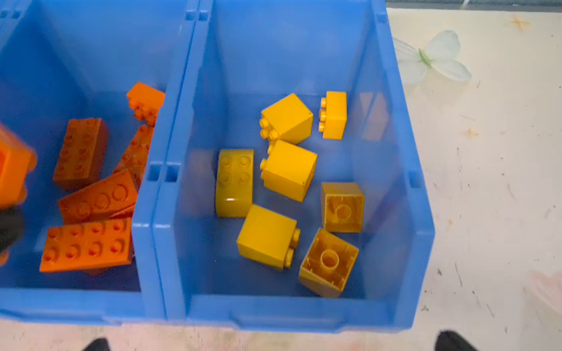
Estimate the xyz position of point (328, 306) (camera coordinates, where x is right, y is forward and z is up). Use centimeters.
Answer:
(3.0, 22.5, -7.7)

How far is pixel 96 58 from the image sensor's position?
1.039 feet

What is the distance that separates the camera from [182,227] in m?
0.20

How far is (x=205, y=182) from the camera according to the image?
0.26 m

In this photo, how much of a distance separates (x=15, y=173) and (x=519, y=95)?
46.1 cm

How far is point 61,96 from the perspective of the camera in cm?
31.1

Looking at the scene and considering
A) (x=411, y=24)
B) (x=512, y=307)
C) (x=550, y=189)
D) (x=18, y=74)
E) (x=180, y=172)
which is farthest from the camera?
(x=411, y=24)

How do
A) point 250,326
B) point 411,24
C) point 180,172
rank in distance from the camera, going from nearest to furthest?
point 180,172 → point 250,326 → point 411,24

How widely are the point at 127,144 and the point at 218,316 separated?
20.1 centimetres

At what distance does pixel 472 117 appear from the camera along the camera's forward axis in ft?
1.22

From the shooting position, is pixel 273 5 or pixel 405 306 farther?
pixel 273 5

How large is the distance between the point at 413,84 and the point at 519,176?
0.442ft

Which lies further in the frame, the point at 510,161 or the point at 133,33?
the point at 510,161

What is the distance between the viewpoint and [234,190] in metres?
0.30

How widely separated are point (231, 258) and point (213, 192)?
54 mm

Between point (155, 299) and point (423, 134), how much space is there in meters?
0.29

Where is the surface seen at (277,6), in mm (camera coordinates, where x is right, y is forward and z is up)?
(-4, 286, 137)

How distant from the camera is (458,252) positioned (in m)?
0.30

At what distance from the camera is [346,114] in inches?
12.96

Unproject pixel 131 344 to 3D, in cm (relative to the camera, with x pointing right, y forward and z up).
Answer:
(-11.5, 26.2, -11.9)

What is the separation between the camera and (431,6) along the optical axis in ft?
1.57

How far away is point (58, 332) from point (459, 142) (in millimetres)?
395
